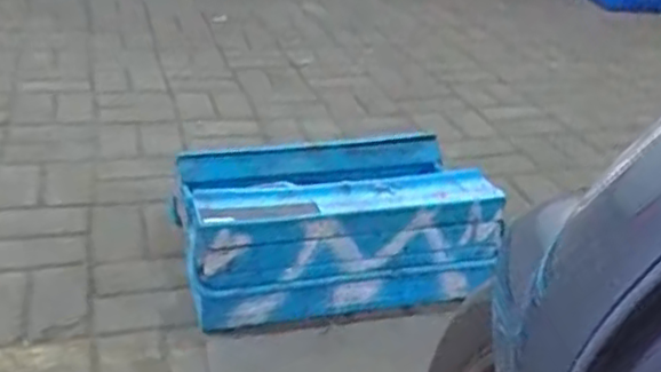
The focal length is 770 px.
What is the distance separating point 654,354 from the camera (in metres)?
0.273

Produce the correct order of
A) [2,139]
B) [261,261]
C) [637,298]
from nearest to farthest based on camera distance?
[637,298] → [261,261] → [2,139]

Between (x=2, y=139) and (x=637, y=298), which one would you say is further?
(x=2, y=139)

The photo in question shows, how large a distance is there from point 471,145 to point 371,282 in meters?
0.954

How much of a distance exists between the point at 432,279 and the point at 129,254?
588 millimetres

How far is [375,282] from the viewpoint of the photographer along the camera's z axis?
135.4 centimetres

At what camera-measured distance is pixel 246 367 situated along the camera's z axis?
1.237 metres

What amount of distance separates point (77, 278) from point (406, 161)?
2.223ft

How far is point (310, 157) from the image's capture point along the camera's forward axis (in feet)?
4.984

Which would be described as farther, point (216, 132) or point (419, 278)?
point (216, 132)

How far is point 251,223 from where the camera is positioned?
125.9cm

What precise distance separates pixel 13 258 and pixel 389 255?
717 mm

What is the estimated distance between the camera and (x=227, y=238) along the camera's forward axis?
4.093ft

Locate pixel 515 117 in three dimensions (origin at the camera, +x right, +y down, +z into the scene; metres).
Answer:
(0.592, -0.220, 2.474)

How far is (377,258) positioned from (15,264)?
68.7 cm

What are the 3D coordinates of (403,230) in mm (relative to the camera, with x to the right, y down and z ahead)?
(126, 77, 1331)

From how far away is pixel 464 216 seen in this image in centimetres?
136.5

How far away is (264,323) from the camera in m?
1.316

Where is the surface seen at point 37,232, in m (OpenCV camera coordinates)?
(-0.589, 0.094, 1.543)

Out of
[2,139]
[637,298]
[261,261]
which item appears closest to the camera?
[637,298]

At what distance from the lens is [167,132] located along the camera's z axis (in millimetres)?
2044

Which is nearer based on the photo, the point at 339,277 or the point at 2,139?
the point at 339,277
